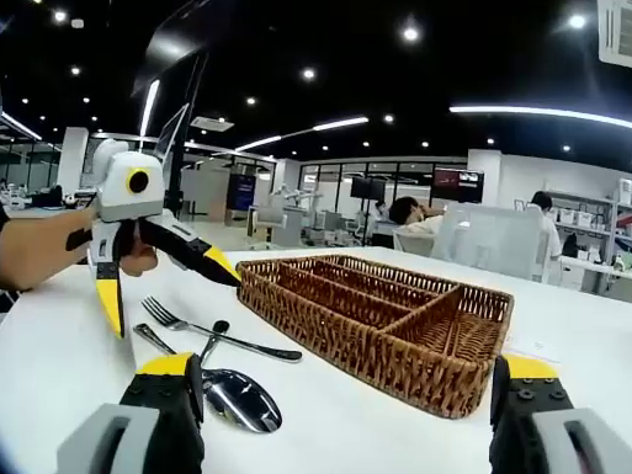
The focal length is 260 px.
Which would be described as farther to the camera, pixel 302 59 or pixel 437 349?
pixel 302 59

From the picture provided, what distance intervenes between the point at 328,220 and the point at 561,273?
4253 mm

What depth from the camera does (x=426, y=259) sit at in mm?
941

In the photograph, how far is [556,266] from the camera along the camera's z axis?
5.111 feet

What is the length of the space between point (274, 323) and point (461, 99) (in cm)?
399.1

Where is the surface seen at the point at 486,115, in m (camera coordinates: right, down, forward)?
(2.615, -1.972, 3.123)

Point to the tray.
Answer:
[380, 325]

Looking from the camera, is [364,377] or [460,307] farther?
[460,307]

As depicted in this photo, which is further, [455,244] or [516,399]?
[455,244]

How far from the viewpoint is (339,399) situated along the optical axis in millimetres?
189

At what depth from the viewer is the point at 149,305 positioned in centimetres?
29.0

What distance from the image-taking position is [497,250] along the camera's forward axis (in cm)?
82.5

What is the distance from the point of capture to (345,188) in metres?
5.488

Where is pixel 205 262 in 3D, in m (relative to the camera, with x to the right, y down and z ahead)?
(-0.108, 0.024, 0.236)

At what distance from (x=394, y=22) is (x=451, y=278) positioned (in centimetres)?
266.6

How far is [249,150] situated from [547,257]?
5723 mm

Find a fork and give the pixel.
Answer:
(232,341)

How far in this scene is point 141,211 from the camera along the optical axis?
230 mm

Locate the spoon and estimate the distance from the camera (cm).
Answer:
(242,401), 15.5 cm

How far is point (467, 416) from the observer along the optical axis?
15.2 cm
